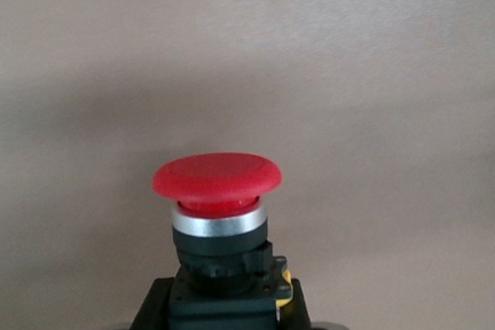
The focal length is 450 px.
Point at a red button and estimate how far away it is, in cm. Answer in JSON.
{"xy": [219, 185], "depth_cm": 12.9}
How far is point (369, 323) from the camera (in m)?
0.24
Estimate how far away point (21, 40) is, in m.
0.20
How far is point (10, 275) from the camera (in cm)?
22.7
